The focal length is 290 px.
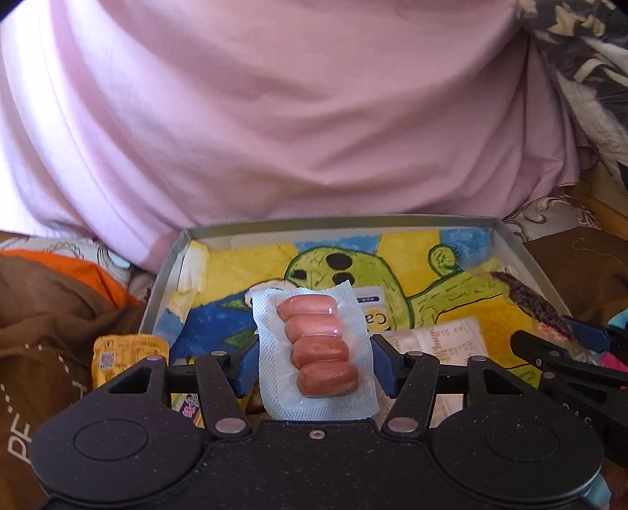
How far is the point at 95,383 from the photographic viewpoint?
0.15 m

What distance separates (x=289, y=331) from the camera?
145 millimetres

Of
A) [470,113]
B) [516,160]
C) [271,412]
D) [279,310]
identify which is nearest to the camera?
[271,412]

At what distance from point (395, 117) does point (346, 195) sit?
0.310 feet

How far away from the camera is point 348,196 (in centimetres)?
28.4

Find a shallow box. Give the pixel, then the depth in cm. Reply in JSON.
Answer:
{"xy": [338, 224], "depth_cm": 29.3}

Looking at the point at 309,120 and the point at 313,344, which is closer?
the point at 313,344

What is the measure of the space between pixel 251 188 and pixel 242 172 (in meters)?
0.02

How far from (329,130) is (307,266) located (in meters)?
0.13

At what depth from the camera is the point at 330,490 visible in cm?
4.2

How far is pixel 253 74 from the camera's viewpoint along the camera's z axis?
220 millimetres

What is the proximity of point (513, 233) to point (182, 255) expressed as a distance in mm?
368

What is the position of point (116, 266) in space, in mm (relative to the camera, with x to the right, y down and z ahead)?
(-201, -4, 244)

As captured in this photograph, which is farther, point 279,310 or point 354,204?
point 354,204

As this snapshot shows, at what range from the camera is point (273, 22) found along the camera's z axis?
0.20 m

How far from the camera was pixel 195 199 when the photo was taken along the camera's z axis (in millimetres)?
262

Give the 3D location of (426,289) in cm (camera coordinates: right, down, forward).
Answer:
(10.2, 1.7, 25.9)

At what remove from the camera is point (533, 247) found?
25.9 centimetres

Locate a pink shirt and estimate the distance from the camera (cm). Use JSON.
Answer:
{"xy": [294, 118], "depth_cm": 24.3}
